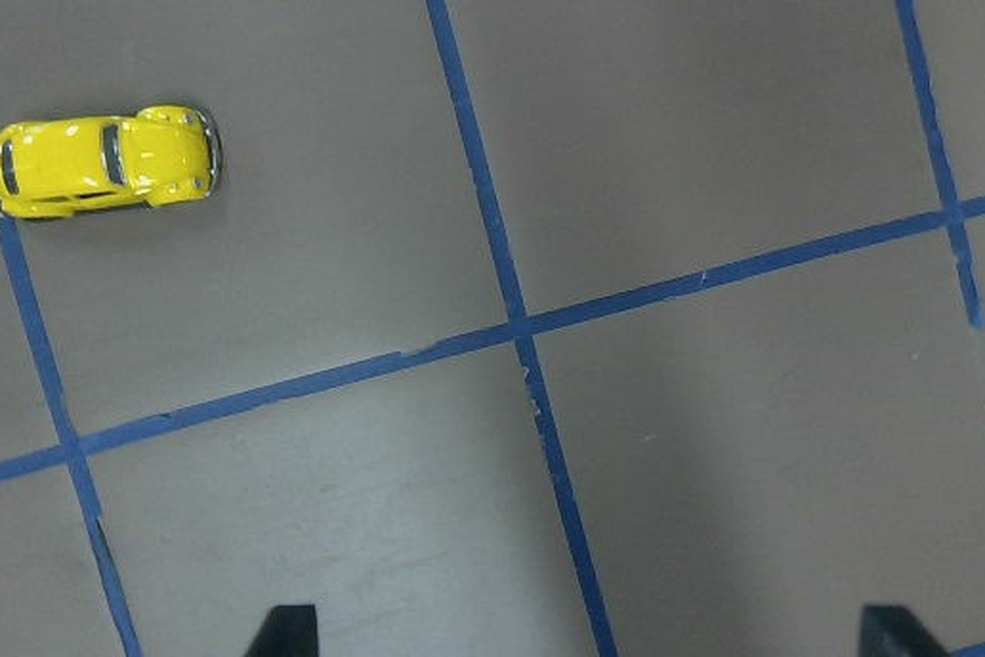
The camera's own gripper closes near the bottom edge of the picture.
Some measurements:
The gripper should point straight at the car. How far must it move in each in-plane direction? It needs 23.9 cm left and 9.5 cm up.
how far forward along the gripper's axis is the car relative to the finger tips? 27.6 cm in the pointing direction.
